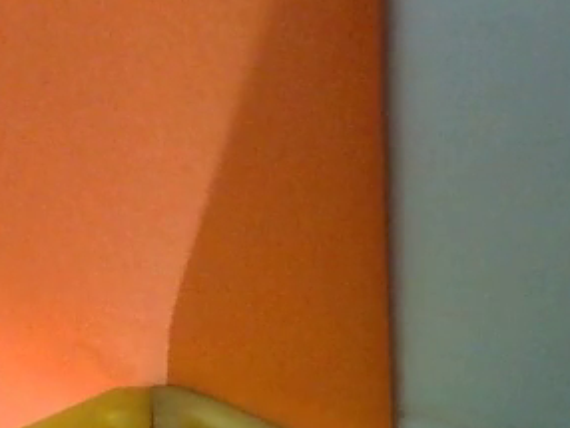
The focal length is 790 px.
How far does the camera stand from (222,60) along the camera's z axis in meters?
0.07

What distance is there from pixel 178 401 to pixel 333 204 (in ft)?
0.10

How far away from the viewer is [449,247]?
0.07 meters

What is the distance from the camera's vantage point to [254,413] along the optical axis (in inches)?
3.32

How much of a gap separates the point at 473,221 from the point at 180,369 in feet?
0.13

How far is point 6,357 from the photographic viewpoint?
10.6 cm

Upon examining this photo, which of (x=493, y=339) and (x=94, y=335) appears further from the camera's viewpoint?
(x=94, y=335)

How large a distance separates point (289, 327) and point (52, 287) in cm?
3.4

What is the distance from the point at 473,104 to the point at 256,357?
3.5 centimetres

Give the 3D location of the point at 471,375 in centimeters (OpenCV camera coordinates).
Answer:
(1.5, 1.3, 6.9)

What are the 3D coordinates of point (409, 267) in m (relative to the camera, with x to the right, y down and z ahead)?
(0.010, 0.004, 0.068)

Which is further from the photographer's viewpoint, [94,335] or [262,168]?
[94,335]

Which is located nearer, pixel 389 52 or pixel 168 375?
pixel 389 52

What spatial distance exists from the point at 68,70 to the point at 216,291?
1.08 inches

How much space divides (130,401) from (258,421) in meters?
0.01

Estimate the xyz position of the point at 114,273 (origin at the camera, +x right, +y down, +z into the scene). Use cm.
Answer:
(-1.9, 0.7, 8.7)

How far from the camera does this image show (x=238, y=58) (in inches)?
2.66

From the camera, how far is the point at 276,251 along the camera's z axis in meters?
0.07

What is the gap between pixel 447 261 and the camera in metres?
0.07

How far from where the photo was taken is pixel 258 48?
2.61 inches

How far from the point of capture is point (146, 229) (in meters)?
0.08
